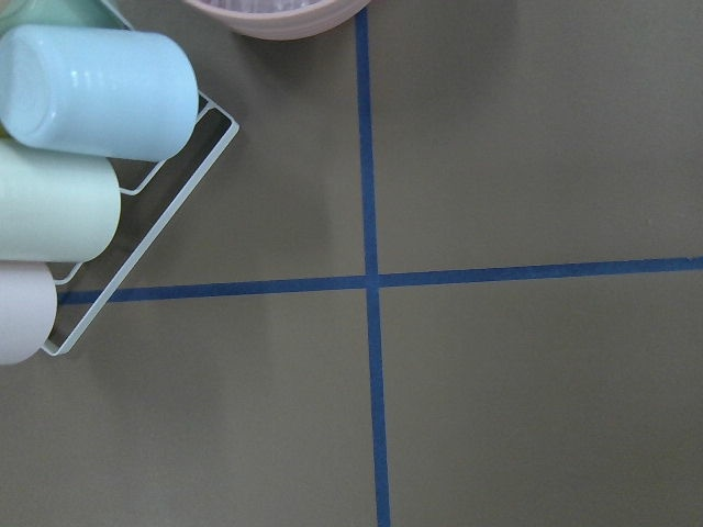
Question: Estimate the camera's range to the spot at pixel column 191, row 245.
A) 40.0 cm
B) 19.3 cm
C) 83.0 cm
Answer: A

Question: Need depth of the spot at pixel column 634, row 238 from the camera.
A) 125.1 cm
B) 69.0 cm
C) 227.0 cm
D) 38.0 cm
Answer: D

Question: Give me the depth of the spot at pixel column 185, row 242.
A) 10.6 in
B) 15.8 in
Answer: B

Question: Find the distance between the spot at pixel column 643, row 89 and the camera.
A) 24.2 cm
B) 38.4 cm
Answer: B

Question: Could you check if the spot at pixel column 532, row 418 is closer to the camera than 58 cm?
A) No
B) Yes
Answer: B

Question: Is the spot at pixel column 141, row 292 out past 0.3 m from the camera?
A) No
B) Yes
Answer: B

